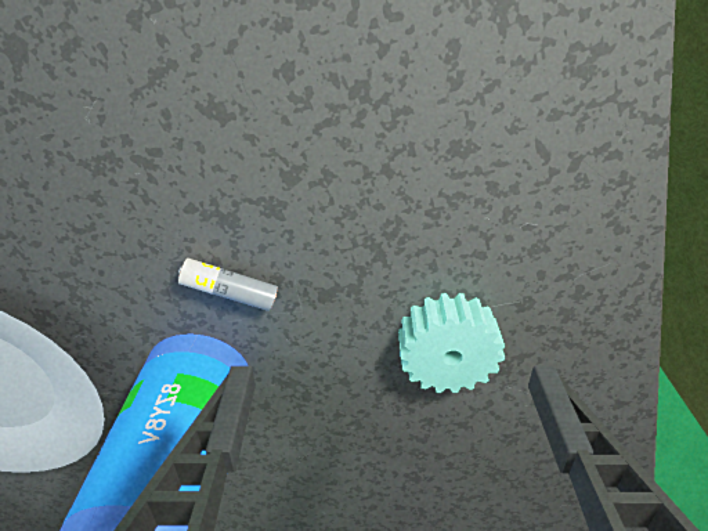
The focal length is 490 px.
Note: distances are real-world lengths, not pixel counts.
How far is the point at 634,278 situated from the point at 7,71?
318 mm

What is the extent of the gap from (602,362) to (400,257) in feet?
0.486

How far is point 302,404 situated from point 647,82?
262 mm

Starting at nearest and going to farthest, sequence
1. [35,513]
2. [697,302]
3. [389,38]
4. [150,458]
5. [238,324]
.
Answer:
1. [389,38]
2. [150,458]
3. [238,324]
4. [35,513]
5. [697,302]

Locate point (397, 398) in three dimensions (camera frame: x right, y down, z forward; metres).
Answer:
(0.029, 0.088, 0.323)

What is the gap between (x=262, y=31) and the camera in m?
0.200

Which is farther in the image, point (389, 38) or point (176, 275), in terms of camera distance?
point (176, 275)

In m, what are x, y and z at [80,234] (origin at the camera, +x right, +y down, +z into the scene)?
(-0.142, -0.016, 0.256)

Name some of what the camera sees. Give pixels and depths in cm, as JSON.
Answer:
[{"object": "battery", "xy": [227, 284], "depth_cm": 25.7}, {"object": "gear", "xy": [450, 333], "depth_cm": 26.2}, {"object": "bottle", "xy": [151, 427], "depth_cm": 23.8}]

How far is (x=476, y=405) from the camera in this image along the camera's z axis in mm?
325

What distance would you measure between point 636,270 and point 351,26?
0.192 m

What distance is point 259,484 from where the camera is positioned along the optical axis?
1.248 ft

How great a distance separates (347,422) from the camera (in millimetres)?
337

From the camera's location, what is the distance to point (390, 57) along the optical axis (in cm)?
20.5

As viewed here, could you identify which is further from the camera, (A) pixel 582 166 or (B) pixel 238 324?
(B) pixel 238 324

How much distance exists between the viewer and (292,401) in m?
0.326

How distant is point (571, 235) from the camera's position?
9.91 inches

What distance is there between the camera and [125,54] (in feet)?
0.677
